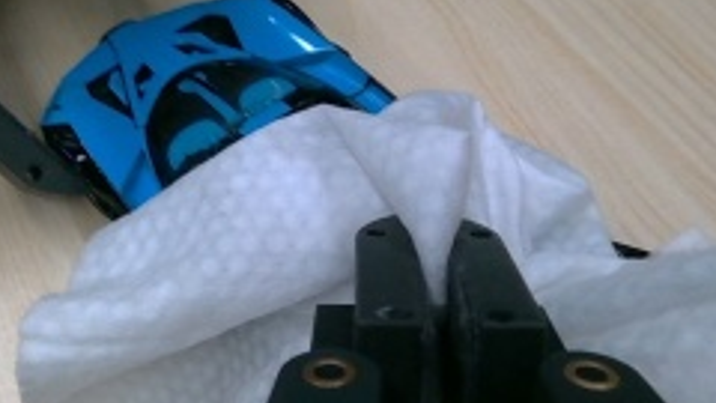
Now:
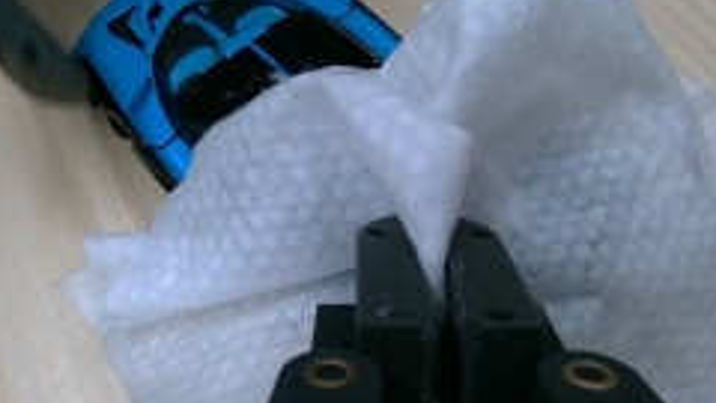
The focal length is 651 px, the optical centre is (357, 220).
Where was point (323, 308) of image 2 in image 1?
on the gripper
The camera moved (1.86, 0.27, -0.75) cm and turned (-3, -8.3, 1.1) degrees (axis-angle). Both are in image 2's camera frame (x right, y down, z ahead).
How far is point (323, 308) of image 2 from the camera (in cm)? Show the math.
Same point in image 1: it moves with the camera, so can't triangulate
Estimated depth ≈ 8.7 cm
